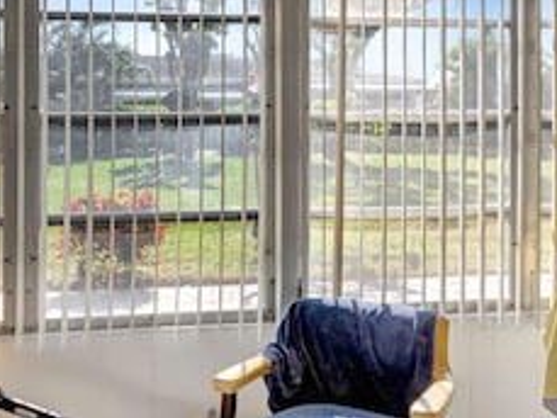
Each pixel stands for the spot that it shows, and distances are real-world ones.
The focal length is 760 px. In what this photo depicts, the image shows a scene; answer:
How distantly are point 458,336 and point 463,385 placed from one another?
0.19 meters

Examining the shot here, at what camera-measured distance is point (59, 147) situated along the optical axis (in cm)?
265

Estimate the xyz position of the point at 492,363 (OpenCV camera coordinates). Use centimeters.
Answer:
(83, 58, 299)

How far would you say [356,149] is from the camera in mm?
2790

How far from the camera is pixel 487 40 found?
278cm

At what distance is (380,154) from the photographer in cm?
280

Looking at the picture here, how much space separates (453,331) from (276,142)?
1.00 meters

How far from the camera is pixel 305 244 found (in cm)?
285

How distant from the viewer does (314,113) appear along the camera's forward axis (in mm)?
2783

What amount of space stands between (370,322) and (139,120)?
106 cm

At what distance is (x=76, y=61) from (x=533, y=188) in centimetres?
176

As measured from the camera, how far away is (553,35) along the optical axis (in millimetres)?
2829

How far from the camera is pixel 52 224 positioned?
8.85 feet

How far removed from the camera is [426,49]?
2750mm

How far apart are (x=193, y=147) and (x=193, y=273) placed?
0.46 metres

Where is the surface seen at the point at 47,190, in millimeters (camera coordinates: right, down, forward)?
(-803, -73, 2666)

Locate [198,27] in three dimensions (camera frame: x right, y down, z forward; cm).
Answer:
(-29, -66, 267)

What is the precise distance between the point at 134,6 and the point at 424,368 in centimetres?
154
